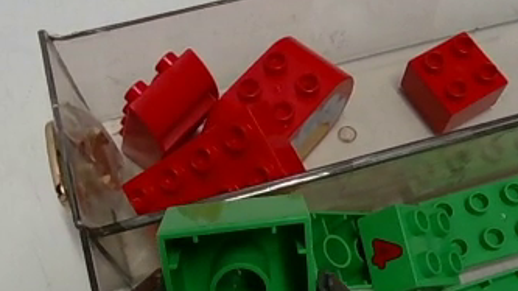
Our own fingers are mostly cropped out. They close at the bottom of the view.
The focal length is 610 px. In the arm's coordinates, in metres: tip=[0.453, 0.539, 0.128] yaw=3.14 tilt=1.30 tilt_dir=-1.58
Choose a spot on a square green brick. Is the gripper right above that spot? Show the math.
Square green brick: pixel (238, 273)
Where the gripper would land: (246, 287)
Error right in the image ~ -0.001 m
Error up in the image ~ -0.002 m
Image right, in the arm's axes = (cos(yaw), sin(yaw)) = (cos(3.14), sin(3.14)) = (-1.000, 0.002)
Image up, in the arm's axes = (-sin(yaw), cos(yaw)) = (-0.002, -1.000)
Move = error right * image right + error up * image up = -0.001 * (-1.000, 0.002) + (-0.002) * (-0.002, -1.000) = (0.001, 0.002) m
Goal = tip + move = (0.453, 0.539) + (0.001, 0.002) = (0.454, 0.541) m
Length of the move = sqrt(0.001**2 + 0.002**2) = 0.002 m
Lined up (within 0.02 m)? 0.002 < 0.02, so yes
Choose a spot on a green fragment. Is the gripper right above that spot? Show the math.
Green fragment: pixel (413, 257)
Where the gripper would land: (246, 287)
Error right in the image ~ 0.058 m
Error up in the image ~ 0.031 m
Image right, in the arm's axes = (cos(yaw), sin(yaw)) = (cos(3.14), sin(3.14)) = (-1.000, 0.002)
Image up, in the arm's axes = (-sin(yaw), cos(yaw)) = (-0.002, -1.000)
Move = error right * image right + error up * image up = 0.058 * (-1.000, 0.002) + 0.031 * (-0.002, -1.000) = (-0.058, -0.031) m
Goal = tip + move = (0.453, 0.539) + (-0.058, -0.031) = (0.395, 0.508) m
Length of the move = sqrt((-0.058)**2 + (-0.031)**2) = 0.066 m
Lined up (within 0.02 m)? 0.066 >= 0.02, so no
